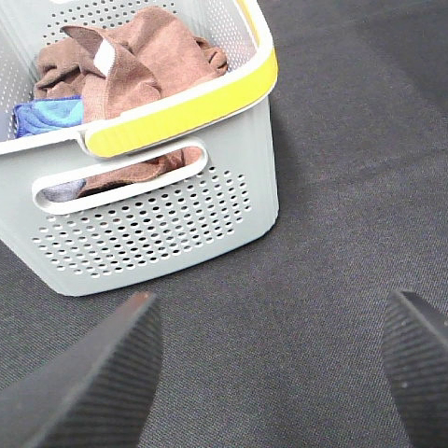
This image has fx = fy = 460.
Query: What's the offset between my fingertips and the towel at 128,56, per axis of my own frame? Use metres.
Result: 0.143 to the left, 0.044 up, 0.408 forward
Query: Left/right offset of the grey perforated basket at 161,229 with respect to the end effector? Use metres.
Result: 0.087 to the left
